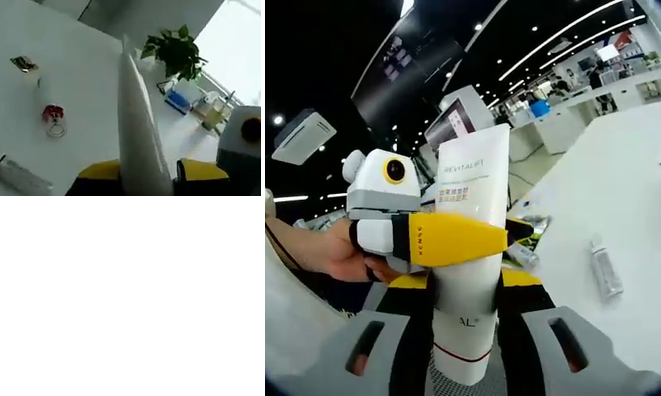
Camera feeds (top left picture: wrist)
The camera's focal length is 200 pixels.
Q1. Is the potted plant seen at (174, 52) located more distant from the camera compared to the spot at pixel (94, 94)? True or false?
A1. True.

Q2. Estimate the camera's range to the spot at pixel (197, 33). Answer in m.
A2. 2.52 m.

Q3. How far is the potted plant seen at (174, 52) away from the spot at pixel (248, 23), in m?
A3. 1.84 m.

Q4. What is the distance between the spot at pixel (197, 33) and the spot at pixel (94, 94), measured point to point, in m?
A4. 2.36 m.

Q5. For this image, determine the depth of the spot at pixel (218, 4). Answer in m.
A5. 2.36 m.

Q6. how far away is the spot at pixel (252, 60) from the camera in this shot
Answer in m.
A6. 2.17 m.

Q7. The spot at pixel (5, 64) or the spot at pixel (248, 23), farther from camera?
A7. The spot at pixel (248, 23).

